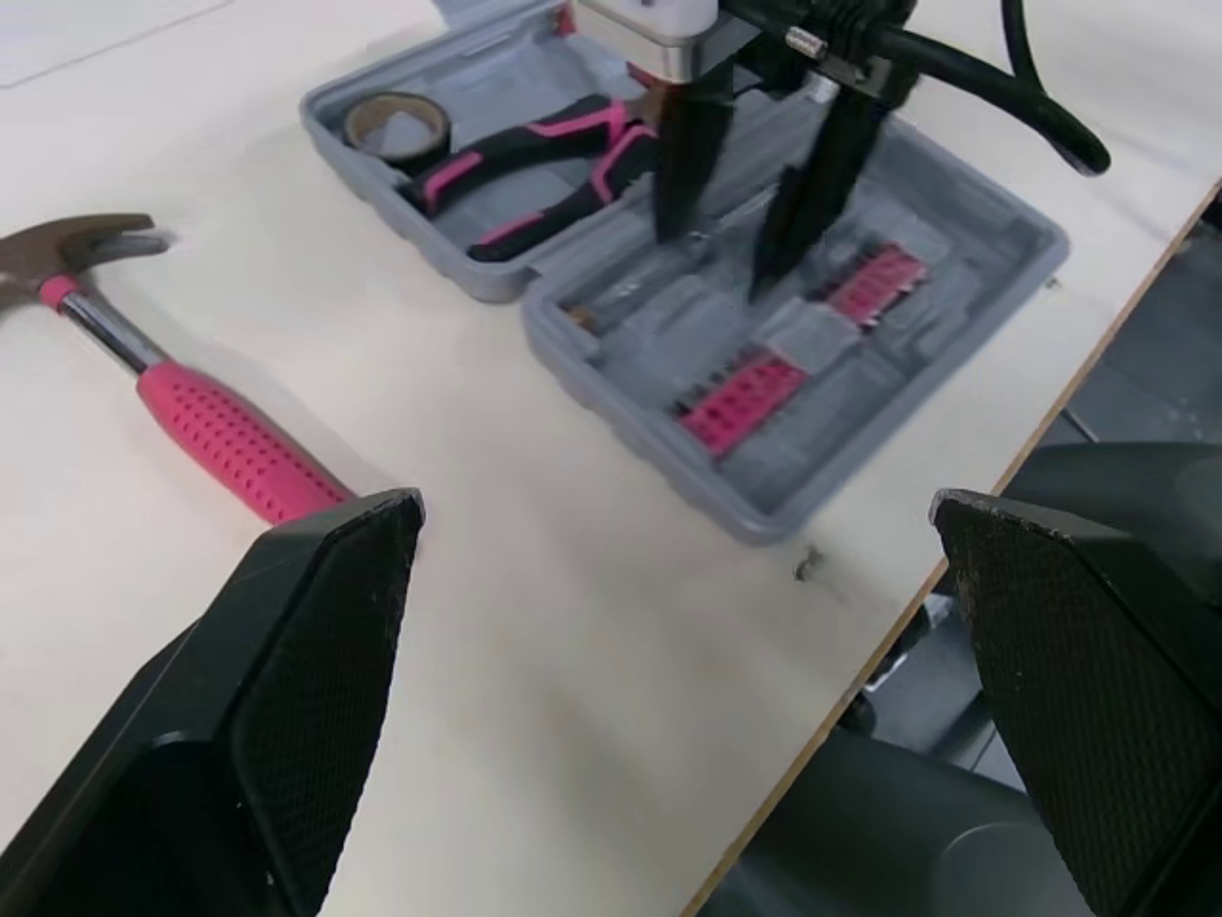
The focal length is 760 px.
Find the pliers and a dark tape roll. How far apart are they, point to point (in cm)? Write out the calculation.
Pliers: at (596, 125), depth ≈ 30.5 cm
Dark tape roll: at (375, 109), depth ≈ 30.3 cm
Difference in the image plane ≈ 9.0 cm
Depth difference = 30.5 − 30.3 = 0.2 cm
Total distance = √(difference in the image plane² + depth difference²) = √(9.0² + 0.2²) = 9.0 cm
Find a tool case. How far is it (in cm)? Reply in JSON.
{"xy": [642, 325], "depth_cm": 26.6}
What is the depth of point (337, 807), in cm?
7.2
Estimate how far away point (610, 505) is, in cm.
23.8
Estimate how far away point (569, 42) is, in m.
0.337
